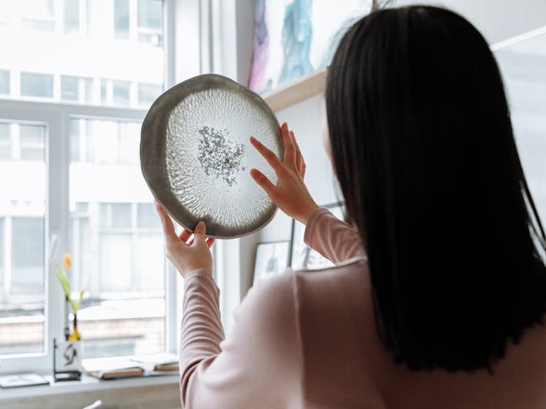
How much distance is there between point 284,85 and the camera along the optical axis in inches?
90.8

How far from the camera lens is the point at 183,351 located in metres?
0.84

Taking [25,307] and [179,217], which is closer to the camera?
[179,217]

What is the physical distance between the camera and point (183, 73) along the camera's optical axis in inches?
119

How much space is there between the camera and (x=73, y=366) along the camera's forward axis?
8.40ft

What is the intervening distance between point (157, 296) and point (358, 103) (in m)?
2.47

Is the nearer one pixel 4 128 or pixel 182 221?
pixel 182 221

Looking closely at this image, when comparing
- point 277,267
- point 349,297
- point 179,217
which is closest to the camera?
point 349,297

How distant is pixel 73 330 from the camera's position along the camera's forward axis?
8.79 feet

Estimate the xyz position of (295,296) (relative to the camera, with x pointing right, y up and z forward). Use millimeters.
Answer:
(20, -84, 644)

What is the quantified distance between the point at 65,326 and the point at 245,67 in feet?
4.07

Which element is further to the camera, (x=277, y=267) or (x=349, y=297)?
(x=277, y=267)

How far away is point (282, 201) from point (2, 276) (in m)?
2.04

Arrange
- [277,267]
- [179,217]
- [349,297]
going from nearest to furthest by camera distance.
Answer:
[349,297] → [179,217] → [277,267]

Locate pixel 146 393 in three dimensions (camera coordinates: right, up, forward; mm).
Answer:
(-468, -696, 2588)

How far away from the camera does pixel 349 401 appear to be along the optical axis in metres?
0.64

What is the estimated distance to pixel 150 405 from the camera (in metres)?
2.59

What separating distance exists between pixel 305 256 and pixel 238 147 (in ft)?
3.70

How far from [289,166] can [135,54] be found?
2168mm

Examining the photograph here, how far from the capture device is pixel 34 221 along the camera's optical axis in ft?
9.14

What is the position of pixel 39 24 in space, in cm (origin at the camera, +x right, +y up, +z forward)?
(-96, 74, 290)

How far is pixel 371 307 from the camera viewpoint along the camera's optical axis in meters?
0.65

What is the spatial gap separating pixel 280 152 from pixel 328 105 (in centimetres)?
51
